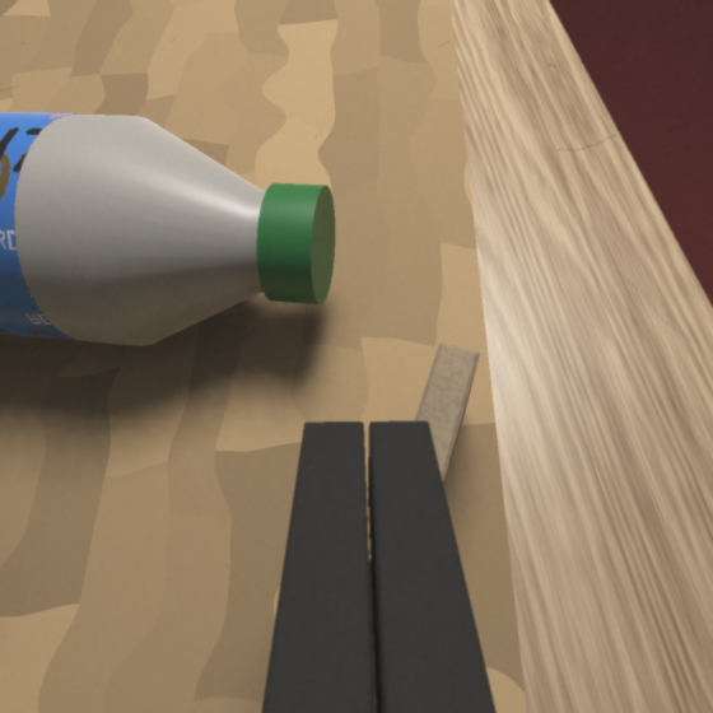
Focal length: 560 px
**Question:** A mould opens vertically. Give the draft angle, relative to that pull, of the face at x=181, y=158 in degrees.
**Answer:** 55

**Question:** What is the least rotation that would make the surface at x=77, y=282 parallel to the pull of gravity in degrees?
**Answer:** 29

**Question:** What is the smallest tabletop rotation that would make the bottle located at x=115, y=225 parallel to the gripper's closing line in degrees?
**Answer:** 9

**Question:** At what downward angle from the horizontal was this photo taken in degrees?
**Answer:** 63

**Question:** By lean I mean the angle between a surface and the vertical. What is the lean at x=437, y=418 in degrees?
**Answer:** 90

